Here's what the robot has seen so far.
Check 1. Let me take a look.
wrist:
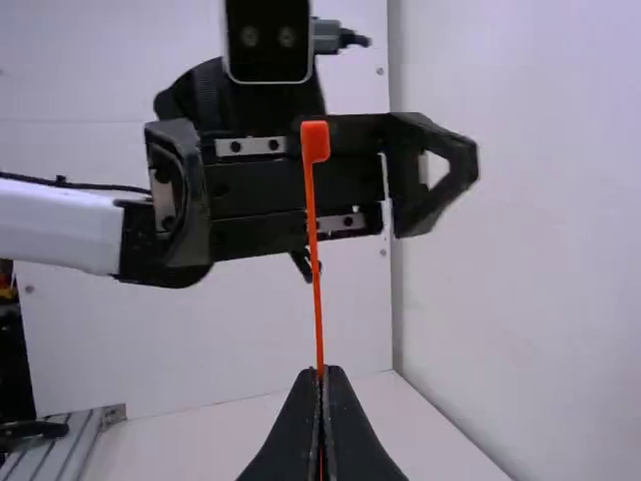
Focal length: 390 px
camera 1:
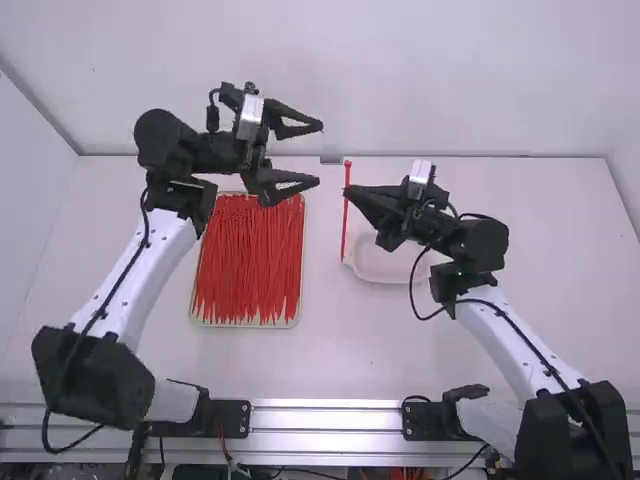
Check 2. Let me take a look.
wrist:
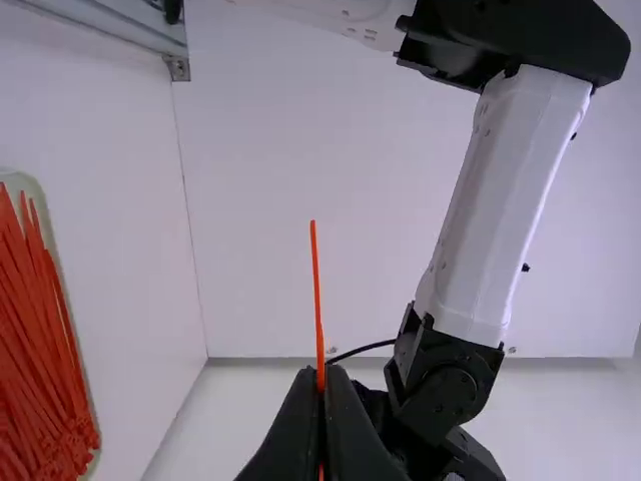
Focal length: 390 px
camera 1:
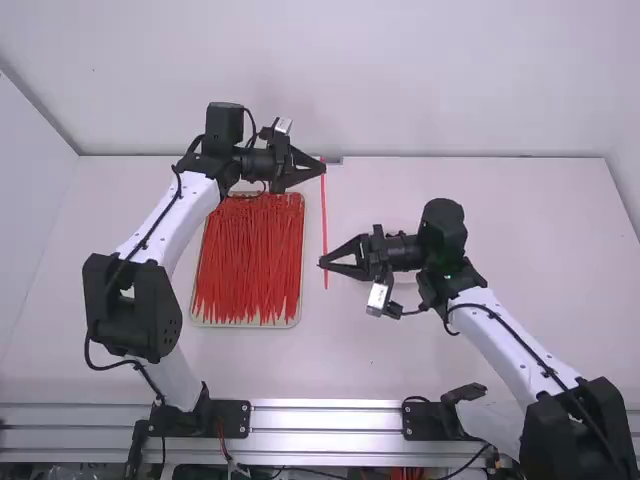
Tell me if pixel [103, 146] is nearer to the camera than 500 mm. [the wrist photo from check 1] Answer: no
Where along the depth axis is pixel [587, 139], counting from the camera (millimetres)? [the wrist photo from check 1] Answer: about 496 mm
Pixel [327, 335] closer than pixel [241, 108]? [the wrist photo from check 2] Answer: no
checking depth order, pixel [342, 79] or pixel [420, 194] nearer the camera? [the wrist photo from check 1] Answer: pixel [420, 194]
